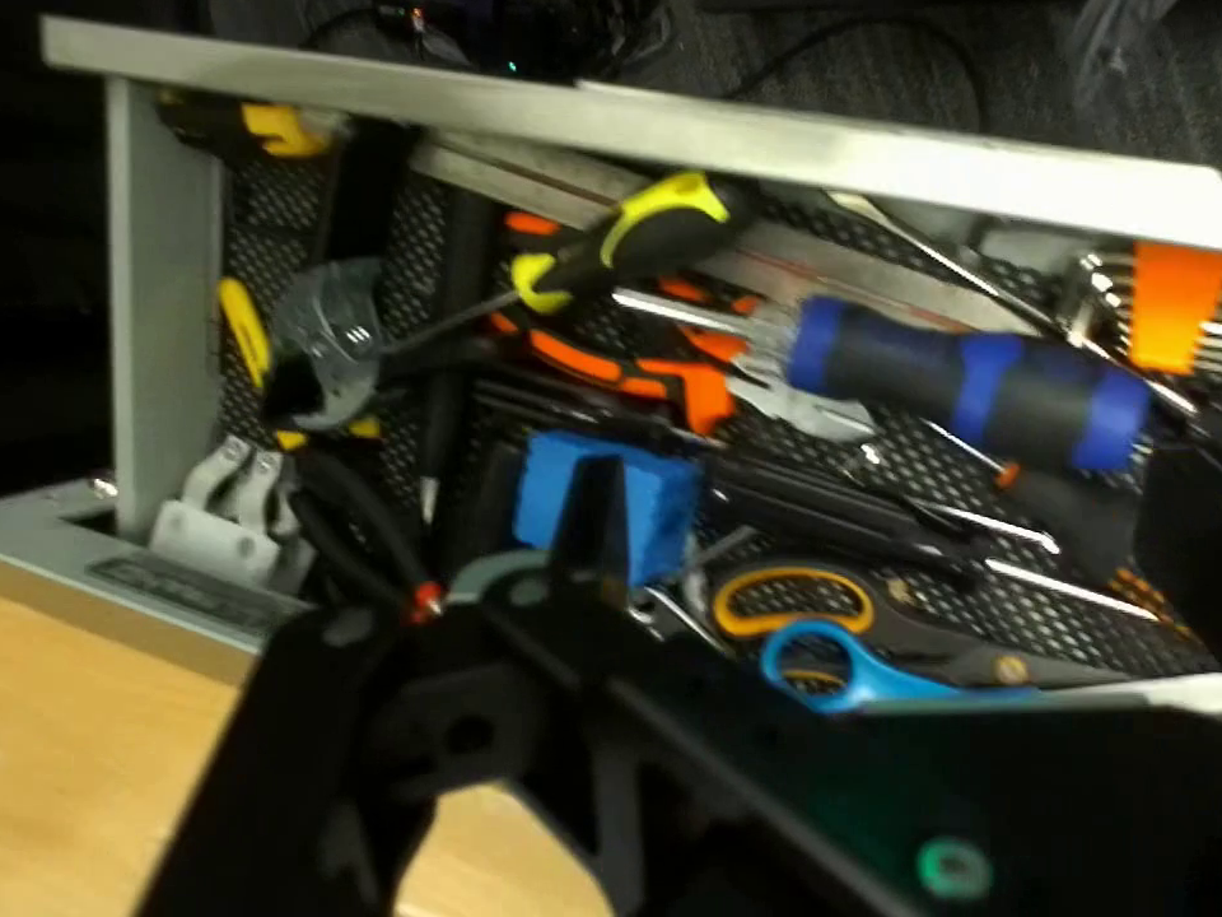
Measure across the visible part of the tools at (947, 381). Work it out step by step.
True size ≈ 19.5 cm
Endpoints: (622, 305), (1142, 428)
Apparent size = √((1142 − 622)² + (428 − 305)²) = 534 px
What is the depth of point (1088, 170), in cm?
29.3
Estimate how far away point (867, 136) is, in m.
0.312
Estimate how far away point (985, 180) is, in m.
0.302
